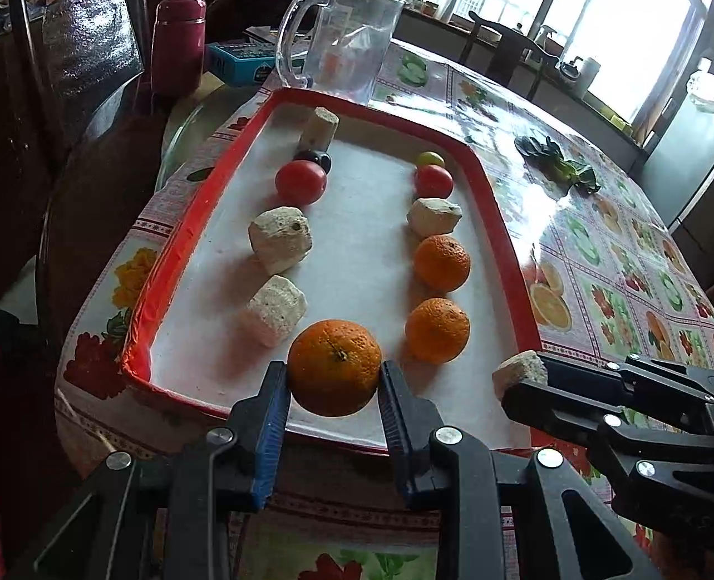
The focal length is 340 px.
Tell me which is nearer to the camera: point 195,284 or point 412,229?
point 195,284

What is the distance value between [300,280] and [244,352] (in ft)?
0.180

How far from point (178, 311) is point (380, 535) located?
143mm

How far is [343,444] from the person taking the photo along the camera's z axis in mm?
117

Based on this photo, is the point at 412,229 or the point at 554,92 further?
the point at 554,92

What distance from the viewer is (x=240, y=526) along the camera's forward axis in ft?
0.368

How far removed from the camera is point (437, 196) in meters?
0.268

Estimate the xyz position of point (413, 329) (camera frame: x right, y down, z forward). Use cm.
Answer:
(2.9, 2.0, 17.2)

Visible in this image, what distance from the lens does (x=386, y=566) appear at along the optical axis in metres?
0.114

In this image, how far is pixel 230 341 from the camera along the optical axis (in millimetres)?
155

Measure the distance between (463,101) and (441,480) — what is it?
1.763 feet

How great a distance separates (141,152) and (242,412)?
0.978 ft

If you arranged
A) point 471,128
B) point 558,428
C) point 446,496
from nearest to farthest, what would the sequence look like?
point 446,496
point 558,428
point 471,128

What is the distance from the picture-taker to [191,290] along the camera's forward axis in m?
0.162

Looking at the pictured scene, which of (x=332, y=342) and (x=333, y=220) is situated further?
(x=333, y=220)

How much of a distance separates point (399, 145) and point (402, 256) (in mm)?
150

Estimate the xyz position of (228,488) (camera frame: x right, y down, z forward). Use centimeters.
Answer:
(-2.8, 4.5, 6.4)

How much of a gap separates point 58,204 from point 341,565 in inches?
12.79

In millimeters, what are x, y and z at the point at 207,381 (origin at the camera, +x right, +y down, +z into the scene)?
(-66, 41, 139)

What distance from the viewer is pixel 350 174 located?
0.270 metres

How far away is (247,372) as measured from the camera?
0.490ft

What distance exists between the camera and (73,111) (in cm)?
37.9

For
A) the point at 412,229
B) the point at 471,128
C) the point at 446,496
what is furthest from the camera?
the point at 471,128
